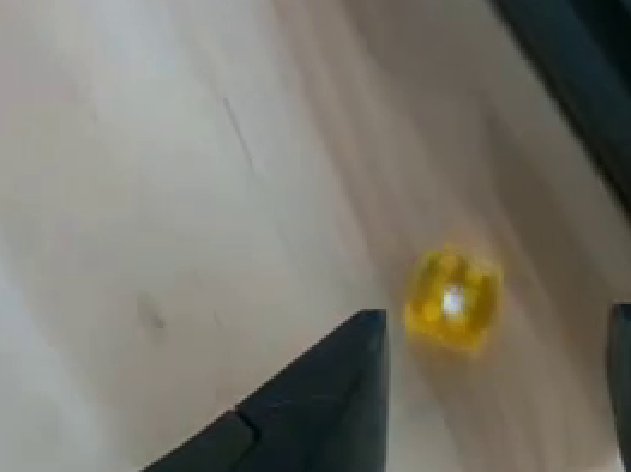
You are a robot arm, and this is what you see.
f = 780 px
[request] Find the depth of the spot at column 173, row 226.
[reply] Roughly 13.9 cm
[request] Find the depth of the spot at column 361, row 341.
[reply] Roughly 9.3 cm
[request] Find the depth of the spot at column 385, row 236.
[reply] Roughly 13.2 cm
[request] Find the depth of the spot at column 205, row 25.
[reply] Roughly 13.7 cm
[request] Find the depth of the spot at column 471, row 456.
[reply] Roughly 13.1 cm
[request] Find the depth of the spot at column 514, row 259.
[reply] Roughly 12.7 cm
